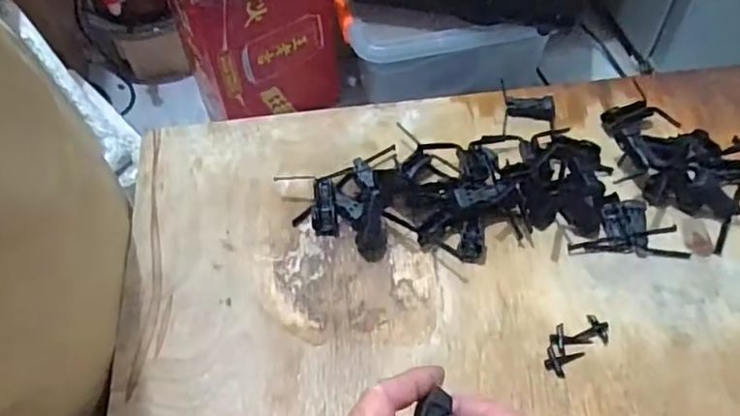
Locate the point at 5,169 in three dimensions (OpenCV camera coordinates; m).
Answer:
(-0.202, -0.021, 0.337)

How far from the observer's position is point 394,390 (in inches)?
12.31

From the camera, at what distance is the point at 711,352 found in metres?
0.46

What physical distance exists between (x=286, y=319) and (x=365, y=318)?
6.3 cm

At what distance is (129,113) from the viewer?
3.394 ft

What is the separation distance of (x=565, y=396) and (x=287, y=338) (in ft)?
0.69

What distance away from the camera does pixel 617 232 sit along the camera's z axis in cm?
51.1

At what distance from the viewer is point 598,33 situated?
3.533ft

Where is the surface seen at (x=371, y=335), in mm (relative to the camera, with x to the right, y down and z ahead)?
(1, 99, 474)

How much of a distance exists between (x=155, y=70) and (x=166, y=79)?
0.02m

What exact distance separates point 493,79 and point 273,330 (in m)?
0.66

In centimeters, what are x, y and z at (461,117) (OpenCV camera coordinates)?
(9.1, -9.0, 60.2)

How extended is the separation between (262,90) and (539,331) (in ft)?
1.94

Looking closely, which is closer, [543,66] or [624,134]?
[624,134]

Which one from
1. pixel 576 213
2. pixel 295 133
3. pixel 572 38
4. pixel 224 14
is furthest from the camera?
pixel 572 38

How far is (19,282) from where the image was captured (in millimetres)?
347

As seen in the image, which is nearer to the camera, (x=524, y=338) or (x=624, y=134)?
(x=524, y=338)

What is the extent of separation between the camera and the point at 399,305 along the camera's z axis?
48.7 centimetres

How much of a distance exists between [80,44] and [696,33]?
0.99 metres

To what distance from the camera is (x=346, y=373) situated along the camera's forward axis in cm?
45.5

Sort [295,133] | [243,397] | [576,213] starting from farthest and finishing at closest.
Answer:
[295,133]
[576,213]
[243,397]

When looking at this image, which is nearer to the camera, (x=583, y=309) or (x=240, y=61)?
(x=583, y=309)

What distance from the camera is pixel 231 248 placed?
0.52 m
